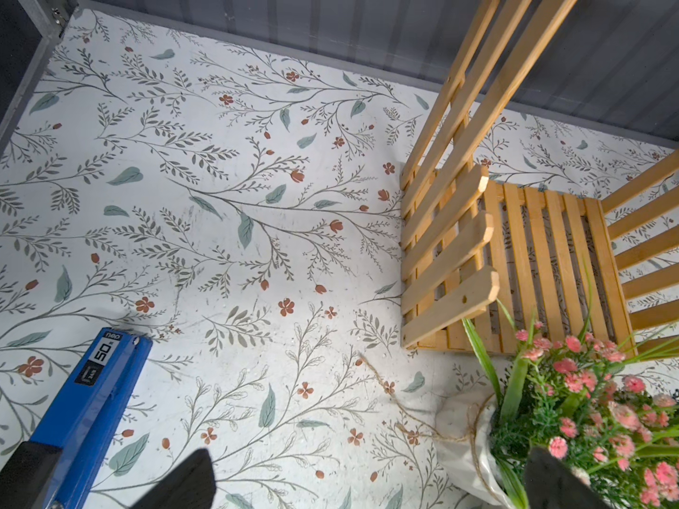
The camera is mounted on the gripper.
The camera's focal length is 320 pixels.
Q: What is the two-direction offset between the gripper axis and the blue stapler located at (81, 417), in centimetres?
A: Left 20.3 cm, down 9.4 cm
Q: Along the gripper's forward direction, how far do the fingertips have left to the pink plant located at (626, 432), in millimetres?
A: Approx. 66 mm
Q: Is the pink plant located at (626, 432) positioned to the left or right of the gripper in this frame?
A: Right
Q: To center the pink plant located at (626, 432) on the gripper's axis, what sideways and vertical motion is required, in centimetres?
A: Right 15.1 cm, down 6.9 cm
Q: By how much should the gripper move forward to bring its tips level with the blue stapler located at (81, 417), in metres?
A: Approx. 0.098 m
